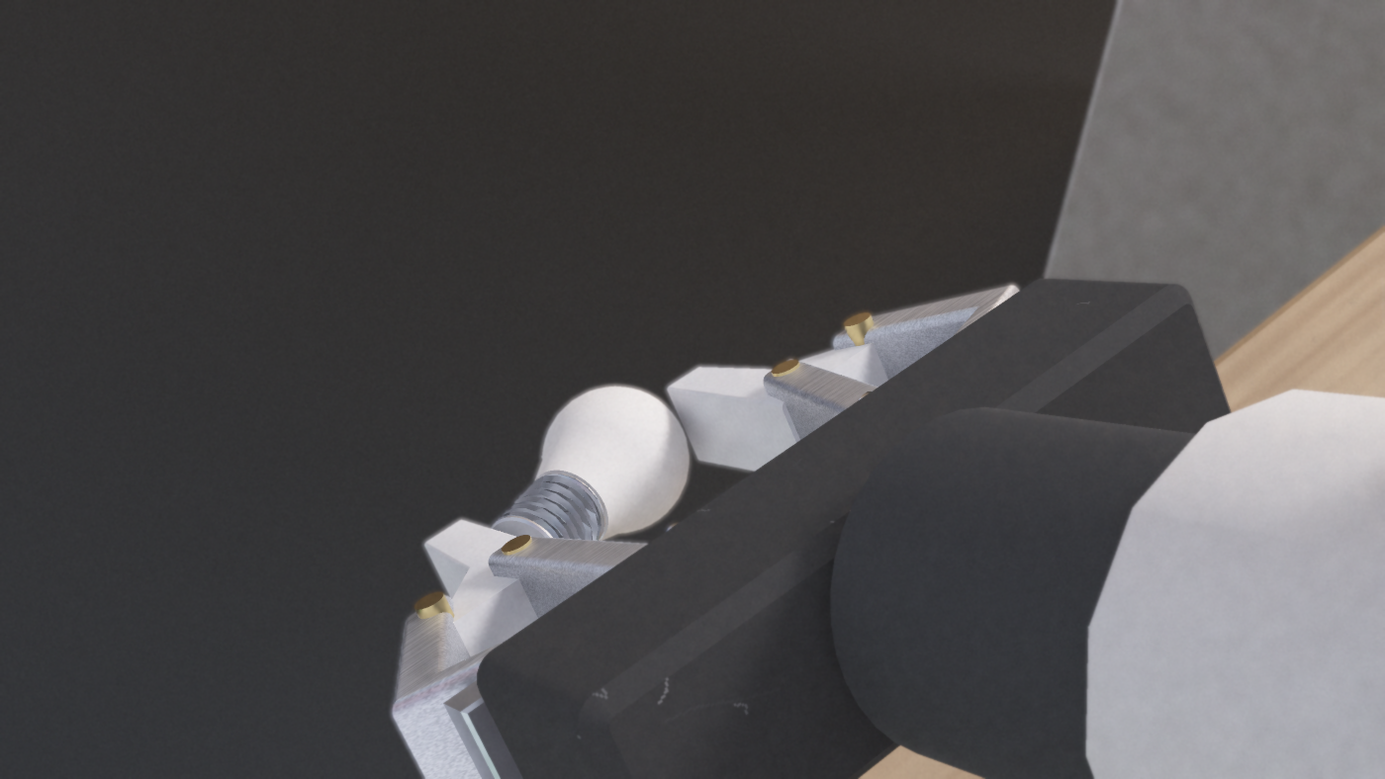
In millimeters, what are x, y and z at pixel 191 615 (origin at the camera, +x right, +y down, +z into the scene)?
(-324, 146, 1319)

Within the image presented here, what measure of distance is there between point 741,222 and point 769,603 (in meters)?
1.247

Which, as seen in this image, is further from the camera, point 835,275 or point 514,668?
point 835,275

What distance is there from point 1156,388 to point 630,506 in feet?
0.306

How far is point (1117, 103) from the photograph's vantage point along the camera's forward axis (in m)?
1.127

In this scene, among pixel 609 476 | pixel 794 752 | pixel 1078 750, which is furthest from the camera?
pixel 609 476

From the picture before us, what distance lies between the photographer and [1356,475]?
0.176 metres

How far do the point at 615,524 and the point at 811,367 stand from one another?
1.64 inches

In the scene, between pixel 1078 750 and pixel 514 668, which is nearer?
pixel 1078 750

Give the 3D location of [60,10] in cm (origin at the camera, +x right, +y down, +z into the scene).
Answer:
(-48.7, -29.2, 157.1)

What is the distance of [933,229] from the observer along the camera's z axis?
57.73 inches

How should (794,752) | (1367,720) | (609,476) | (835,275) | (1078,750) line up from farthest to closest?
(835,275)
(609,476)
(794,752)
(1078,750)
(1367,720)

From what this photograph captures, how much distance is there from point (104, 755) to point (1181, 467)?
3.866ft

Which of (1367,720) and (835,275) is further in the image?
(835,275)

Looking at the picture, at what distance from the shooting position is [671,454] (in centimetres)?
32.4

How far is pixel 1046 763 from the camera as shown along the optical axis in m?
0.208

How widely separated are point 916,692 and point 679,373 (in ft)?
3.895

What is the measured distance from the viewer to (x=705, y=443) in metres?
0.331

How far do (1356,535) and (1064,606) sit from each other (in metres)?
0.037

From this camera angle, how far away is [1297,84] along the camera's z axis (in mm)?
1056

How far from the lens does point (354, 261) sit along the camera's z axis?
145.5 cm

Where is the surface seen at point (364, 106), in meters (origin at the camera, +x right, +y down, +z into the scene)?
(-0.245, -0.212, 1.524)

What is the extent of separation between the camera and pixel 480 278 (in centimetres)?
144.7
